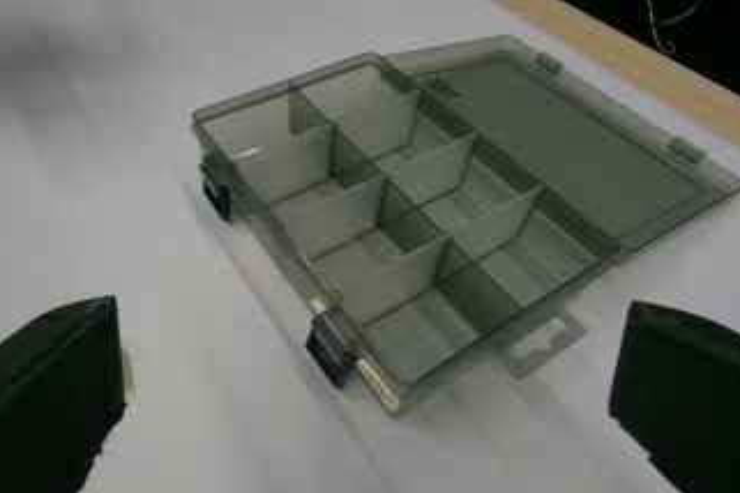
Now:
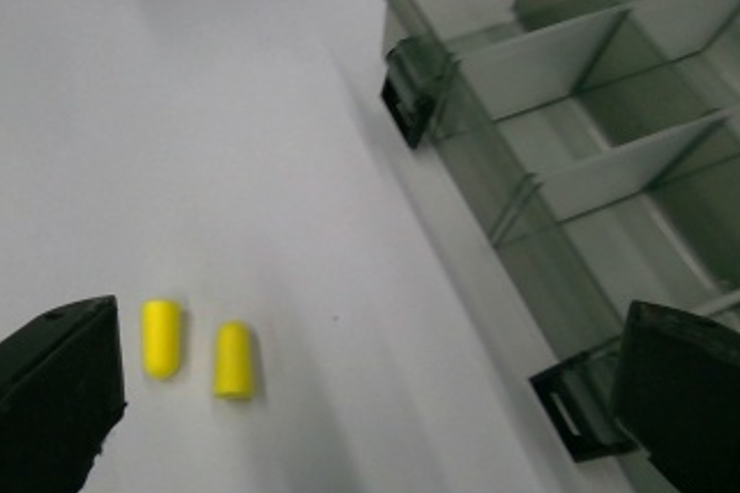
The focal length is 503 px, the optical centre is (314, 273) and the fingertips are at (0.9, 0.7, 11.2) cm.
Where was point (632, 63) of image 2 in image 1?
[354, 156]
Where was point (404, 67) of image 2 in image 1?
[208, 172]
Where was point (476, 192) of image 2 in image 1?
[265, 241]
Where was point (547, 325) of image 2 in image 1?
[312, 306]
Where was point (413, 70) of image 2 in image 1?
[213, 172]
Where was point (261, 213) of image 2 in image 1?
[127, 276]
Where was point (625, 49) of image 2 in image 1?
[345, 148]
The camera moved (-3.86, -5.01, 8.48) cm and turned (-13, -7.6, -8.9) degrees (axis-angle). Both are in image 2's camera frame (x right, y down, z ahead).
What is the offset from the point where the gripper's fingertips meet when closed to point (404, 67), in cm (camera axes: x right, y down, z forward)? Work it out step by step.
Same point in image 1: (208, 172)
Lens distortion: small
Without the rotation = (208, 172) rotated by (13, 7.6, 8.9) degrees = (298, 37)
Disparity in x = 298 - 404 = -106 px
Pixels from centre = 298 - 314 = -16 px
Depth = (focal length × move right - pixels from centre × move ahead) / disparity = (503 × (-3.86) - (-16) × 8.48) / (-106) = (-1941.58 - (-135.68)) / (-106) = -1805.9 / (-106) = 17.0 cm
Right of the camera = (x - centre x) × depth / focal length = (404 - 314) × 17.0 / 503 = 3.0 cm
Down from the camera = (y - centre y) × depth / focal length = (67 - 273) × 17.0 / 503 = -7.0 cm
From the fingertips = (right, down, depth) - fingertips = (3.0, -7.0, 17.0) - (0.9, 0.7, 11.2) = (2.1, -7.7, 5.8) cm
Between the fingers? no
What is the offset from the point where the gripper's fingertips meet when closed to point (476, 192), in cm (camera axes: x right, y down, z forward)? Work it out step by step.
Same point in image 1: (265, 241)
Lens distortion: small
Without the rotation = (265, 241) rotated by (13, 7.6, 8.9) degrees = (346, 121)
Disparity in x = 346 - 476 = -130 px
Pixels from centre = 346 - 314 = 32 px
Depth = (focal length × move right - pixels from centre × move ahead) / disparity = (503 × (-3.86) - 32 × 8.48) / (-130) = (-1941.58 - 271.36) / (-130) = -2212.94 / (-130) = 17.0 cm
Right of the camera = (x - centre x) × depth / focal length = (476 - 314) × 17.0 / 503 = 5.5 cm
Down from the camera = (y - centre y) × depth / focal length = (192 - 273) × 17.0 / 503 = -2.7 cm
From the fingertips = (right, down, depth) - fingertips = (5.5, -2.7, 17.0) - (0.9, 0.7, 11.2) = (4.6, -3.4, 5.8) cm
Between the fingers? no
